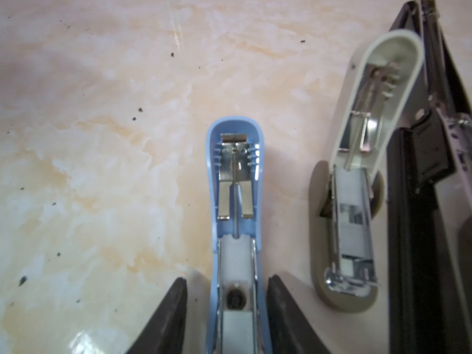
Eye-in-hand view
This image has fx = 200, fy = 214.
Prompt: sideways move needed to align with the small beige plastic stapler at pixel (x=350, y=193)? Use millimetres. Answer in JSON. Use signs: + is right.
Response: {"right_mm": 62}

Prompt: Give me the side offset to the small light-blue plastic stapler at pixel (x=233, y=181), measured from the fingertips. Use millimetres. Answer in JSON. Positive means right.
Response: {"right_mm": 6}

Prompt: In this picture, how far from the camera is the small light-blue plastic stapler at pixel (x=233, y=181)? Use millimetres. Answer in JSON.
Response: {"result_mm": 106}

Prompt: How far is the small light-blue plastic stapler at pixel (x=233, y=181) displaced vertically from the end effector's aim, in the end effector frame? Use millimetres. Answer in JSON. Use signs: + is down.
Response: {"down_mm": -37}

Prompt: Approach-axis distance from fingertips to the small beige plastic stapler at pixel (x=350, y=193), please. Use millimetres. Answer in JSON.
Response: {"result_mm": 21}

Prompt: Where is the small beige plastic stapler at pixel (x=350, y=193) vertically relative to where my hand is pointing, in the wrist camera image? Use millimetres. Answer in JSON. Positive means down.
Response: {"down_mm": -36}

